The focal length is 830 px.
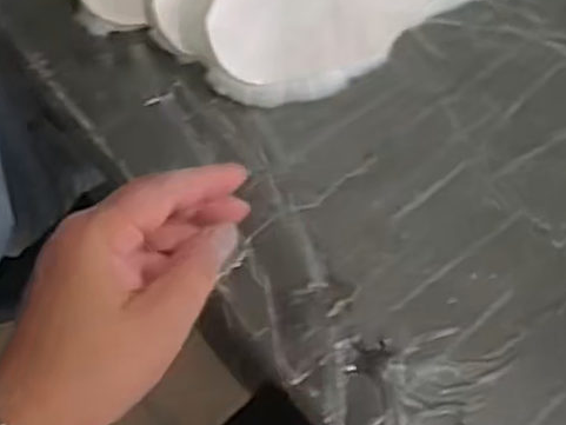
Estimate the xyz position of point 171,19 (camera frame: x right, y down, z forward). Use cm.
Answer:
(-6.8, -11.7, 49.7)

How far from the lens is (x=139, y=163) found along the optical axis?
0.486m

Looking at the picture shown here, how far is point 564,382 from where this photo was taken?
18.14 inches

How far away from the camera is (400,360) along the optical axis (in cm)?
45.3

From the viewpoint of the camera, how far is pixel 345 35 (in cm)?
51.6

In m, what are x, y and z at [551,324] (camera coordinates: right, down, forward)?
(0.149, 0.062, 0.471)

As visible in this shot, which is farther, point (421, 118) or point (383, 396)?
point (421, 118)

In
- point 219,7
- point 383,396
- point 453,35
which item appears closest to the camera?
point 383,396

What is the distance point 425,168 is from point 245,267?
12.7 centimetres

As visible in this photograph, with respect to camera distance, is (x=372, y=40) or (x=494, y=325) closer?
(x=494, y=325)

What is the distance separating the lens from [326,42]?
0.512 m

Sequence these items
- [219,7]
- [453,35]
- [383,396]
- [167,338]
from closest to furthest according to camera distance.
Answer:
[167,338] → [383,396] → [219,7] → [453,35]

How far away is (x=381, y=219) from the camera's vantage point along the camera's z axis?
0.490 meters

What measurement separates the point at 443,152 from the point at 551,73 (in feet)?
0.308

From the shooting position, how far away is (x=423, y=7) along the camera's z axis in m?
0.532

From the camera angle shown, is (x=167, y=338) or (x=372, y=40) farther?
(x=372, y=40)

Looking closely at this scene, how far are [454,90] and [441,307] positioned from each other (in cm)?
14.3

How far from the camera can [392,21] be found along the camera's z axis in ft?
1.731

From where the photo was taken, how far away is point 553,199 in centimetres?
49.9

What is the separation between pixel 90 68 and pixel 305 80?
133 millimetres

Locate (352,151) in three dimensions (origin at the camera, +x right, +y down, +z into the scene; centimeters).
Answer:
(4.2, -3.7, 50.5)

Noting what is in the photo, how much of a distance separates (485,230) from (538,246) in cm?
3.1

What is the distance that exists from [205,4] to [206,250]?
0.199m
